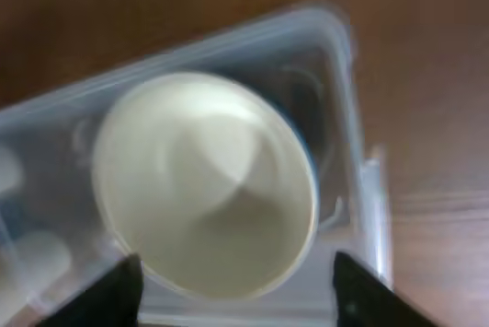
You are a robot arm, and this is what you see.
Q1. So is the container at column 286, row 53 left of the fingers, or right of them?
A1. Right

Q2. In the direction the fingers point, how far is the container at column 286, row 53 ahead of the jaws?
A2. ~18.5 cm

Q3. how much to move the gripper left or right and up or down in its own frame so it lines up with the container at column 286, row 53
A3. Right: 4.5 cm, up: 4.9 cm

